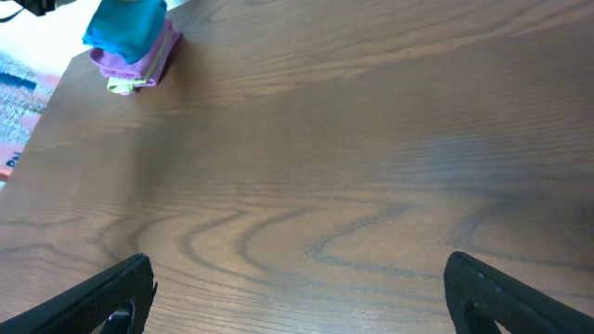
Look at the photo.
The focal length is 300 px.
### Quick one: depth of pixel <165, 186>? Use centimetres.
46.9 centimetres

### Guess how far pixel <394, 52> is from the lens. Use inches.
14.6 inches

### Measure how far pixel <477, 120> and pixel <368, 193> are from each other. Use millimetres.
128 millimetres

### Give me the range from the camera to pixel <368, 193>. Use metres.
0.315 metres

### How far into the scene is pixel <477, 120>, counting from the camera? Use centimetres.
29.3 centimetres

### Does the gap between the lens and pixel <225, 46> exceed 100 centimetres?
no

